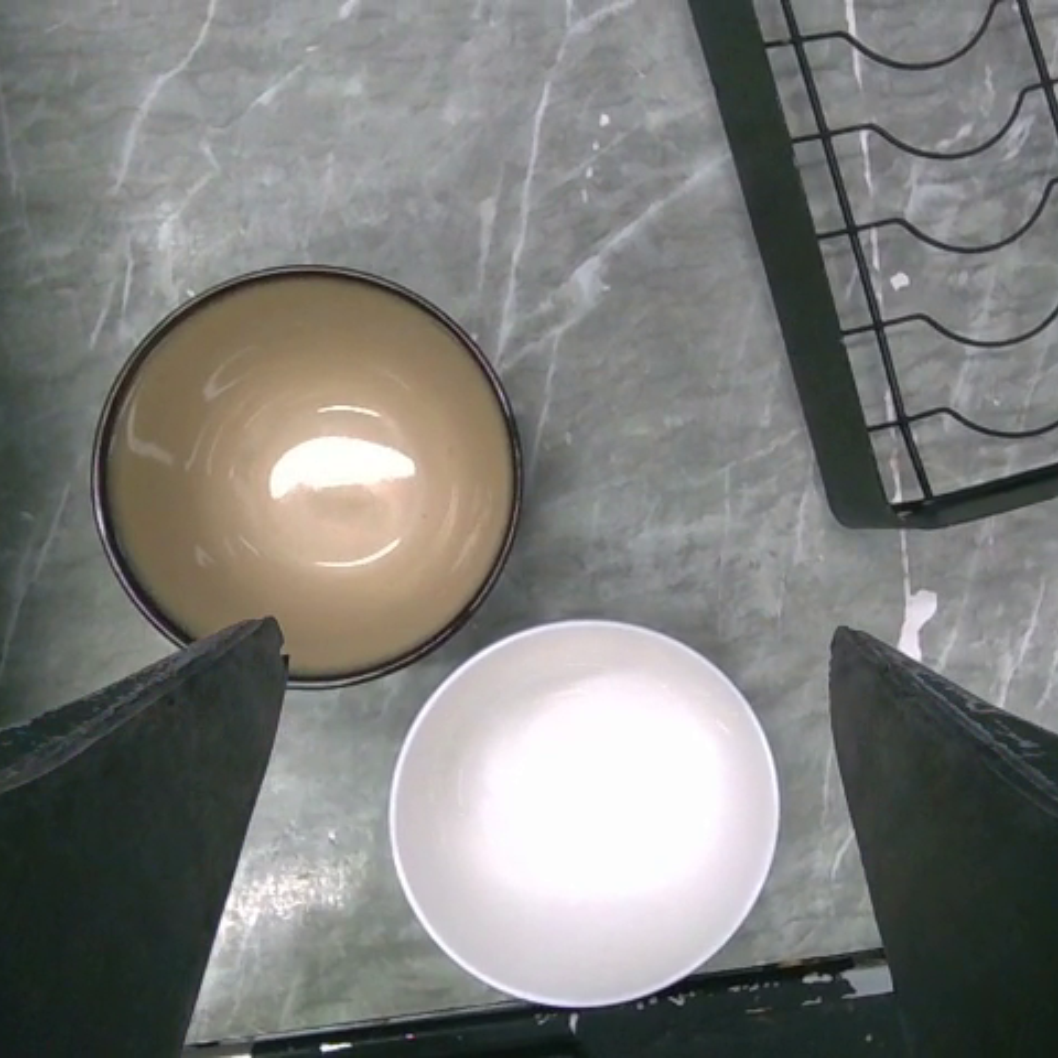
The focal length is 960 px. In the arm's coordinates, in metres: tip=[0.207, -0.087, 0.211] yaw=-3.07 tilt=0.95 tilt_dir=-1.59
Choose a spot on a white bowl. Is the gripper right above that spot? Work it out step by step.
White bowl: pixel (585, 810)
Spot straight below the gripper: (501, 614)
Gap right in the picture ≈ 0.030 m
Gap up in the picture ≈ -0.069 m
Picture right, in the arm's axes = (cos(yaw), sin(yaw)) = (cos(-3.07), sin(-3.07)) = (-0.997, -0.072)
Picture up, in the arm's axes = (-sin(yaw), cos(yaw)) = (0.072, -0.997)
Move = gap right · picture right + gap up · picture up = 0.030 · (-0.997, -0.072) + (-0.069) · (0.072, -0.997) = (-0.035, 0.067) m
Goal = tip + move = (0.207, -0.087) + (-0.035, 0.067) = (0.172, -0.020) m
Length of the move = √((-0.035)² + 0.067²) = 0.076 m
Lined up (within 0.02 m)? 0.076 ≥ 0.02, so no
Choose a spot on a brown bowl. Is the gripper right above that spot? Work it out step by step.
Brown bowl: pixel (303, 470)
Spot straight below the gripper: (501, 614)
Gap right in the picture ≈ -0.071 m
Gap up in the picture ≈ 0.049 m
Picture right, in the arm's axes = (cos(yaw), sin(yaw)) = (cos(-3.07), sin(-3.07)) = (-0.997, -0.072)
Picture up, in the arm's axes = (-sin(yaw), cos(yaw)) = (0.072, -0.997)
Move = gap right · picture right + gap up · picture up = -0.071 · (-0.997, -0.072) + 0.049 · (0.072, -0.997) = (0.074, -0.044) m
Goal = tip + move = (0.207, -0.087) + (0.074, -0.044) = (0.281, -0.131) m
Length of the move = √(0.074² + (-0.044)²) = 0.086 m
Lined up (within 0.02 m)? 0.086 ≥ 0.02, so no
